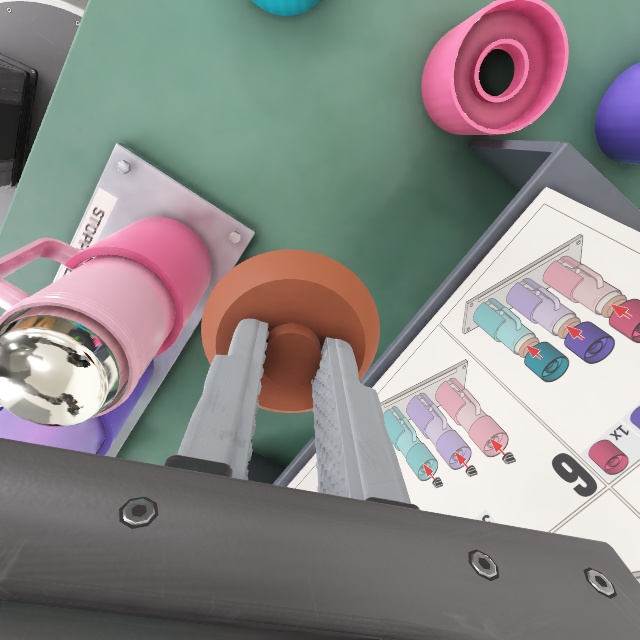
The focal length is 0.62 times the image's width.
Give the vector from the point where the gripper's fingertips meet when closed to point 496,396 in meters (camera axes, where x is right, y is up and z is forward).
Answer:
(0.119, -0.035, 0.097)

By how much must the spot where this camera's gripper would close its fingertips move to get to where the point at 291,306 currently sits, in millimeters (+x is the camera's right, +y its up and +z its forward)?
(1, 17, -7)

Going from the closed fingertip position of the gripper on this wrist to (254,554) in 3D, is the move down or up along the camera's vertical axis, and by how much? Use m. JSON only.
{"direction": "down", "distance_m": 0.018}

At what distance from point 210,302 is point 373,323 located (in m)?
0.062

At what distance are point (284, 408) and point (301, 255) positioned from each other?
6.2 cm

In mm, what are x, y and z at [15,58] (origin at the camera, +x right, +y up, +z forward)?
(-546, 469, 727)

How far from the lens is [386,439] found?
103 millimetres

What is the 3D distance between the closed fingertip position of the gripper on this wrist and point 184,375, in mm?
365

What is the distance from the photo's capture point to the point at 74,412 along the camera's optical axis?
0.218m

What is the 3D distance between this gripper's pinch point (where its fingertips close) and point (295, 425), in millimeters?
388

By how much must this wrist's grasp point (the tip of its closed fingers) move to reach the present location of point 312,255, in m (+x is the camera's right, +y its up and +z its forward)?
(0.008, 0.036, -0.005)

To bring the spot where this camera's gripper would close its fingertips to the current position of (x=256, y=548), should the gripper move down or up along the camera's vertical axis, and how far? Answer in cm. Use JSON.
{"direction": "down", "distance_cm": 1.8}

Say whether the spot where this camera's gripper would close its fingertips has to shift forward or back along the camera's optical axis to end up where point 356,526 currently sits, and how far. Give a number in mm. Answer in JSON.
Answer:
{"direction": "back", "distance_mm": 91}

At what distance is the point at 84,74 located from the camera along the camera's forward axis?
351 mm

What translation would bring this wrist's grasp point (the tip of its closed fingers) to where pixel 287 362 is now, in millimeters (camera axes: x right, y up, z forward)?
(-1, -3, -7)

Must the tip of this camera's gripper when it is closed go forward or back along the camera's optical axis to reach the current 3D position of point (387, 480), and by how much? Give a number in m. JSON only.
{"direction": "back", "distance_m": 0.062}

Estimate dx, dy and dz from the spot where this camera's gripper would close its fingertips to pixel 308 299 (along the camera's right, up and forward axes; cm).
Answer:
(0.7, 1.9, -0.8)

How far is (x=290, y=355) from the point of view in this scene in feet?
0.472

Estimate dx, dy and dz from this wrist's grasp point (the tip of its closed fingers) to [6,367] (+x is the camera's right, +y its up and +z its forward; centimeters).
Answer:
(-14.7, -1.2, 5.3)

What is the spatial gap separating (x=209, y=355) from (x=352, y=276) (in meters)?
0.062
